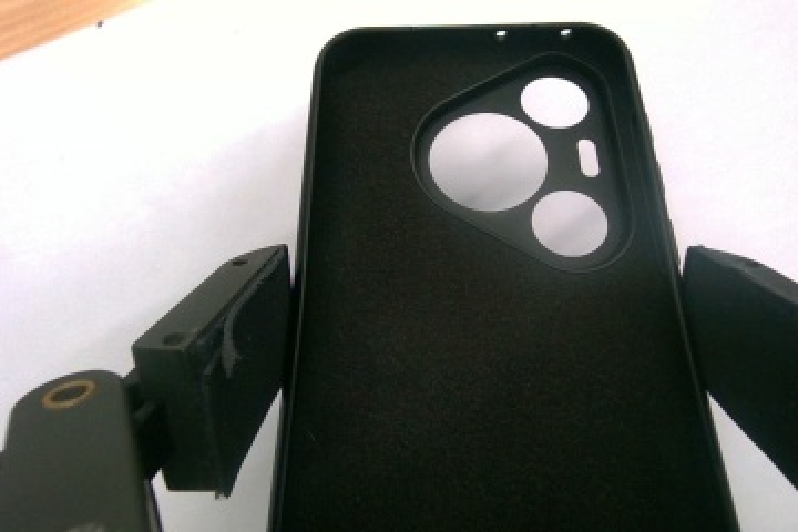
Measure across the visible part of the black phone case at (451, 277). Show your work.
Physical size ~ 7.4 cm
Endpoints: (298, 277), (677, 277)
Size in pixels = 677 - 298 = 379 px
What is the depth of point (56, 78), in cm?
18.7
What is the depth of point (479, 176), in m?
0.172
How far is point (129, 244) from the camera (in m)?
0.155
